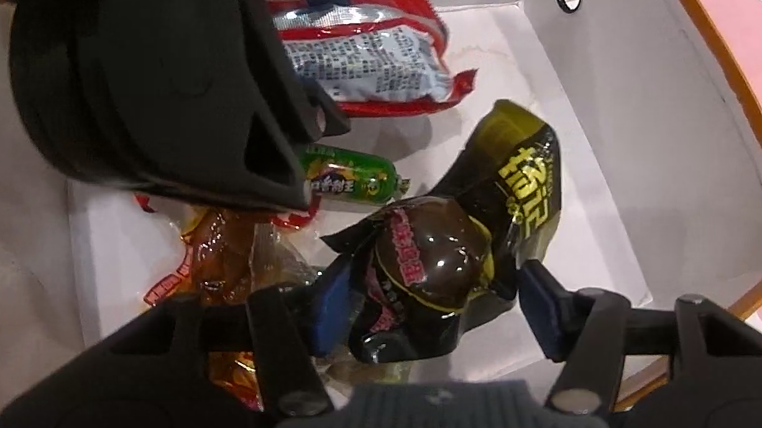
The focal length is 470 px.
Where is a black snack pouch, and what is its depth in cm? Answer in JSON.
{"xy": [436, 262], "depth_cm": 13.0}
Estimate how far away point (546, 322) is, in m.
0.103
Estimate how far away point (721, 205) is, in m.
0.181
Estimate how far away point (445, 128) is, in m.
0.249
